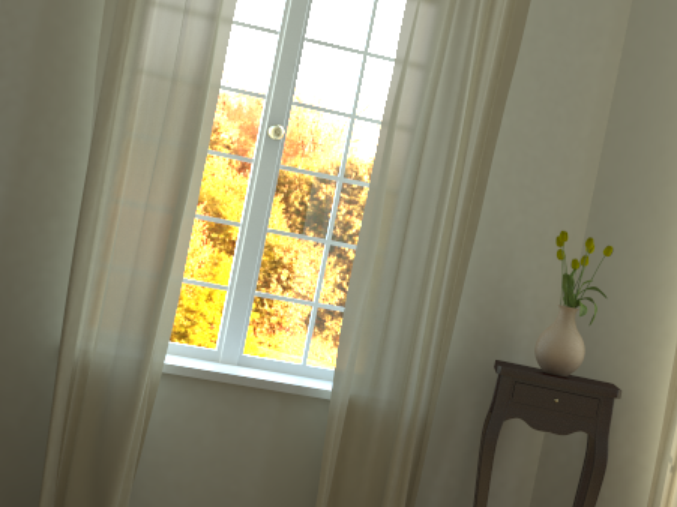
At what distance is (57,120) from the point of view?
17.7 ft

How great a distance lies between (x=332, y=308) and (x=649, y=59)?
1803mm

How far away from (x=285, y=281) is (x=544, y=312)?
1.17 metres

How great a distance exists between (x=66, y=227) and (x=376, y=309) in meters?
1.34

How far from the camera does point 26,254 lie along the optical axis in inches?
212

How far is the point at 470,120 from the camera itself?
564 centimetres

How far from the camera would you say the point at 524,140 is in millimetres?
5913

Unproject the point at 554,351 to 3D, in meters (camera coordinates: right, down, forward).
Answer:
(0.91, 0.41, 5.58)

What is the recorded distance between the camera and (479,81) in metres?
5.64

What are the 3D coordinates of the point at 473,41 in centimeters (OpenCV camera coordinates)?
(57, -89, 560)

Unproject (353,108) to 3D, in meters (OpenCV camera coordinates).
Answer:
(0.07, -0.65, 6.02)

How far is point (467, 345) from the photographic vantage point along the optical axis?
233 inches

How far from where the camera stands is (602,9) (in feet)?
19.6

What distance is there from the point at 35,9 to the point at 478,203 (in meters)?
2.00

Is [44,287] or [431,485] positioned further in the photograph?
[431,485]

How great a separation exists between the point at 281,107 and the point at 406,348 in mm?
1215

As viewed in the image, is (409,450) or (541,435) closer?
(409,450)

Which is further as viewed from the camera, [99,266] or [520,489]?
[520,489]

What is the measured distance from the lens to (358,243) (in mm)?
5565

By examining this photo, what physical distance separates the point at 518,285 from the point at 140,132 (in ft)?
5.99

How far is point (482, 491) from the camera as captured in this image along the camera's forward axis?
5.55m
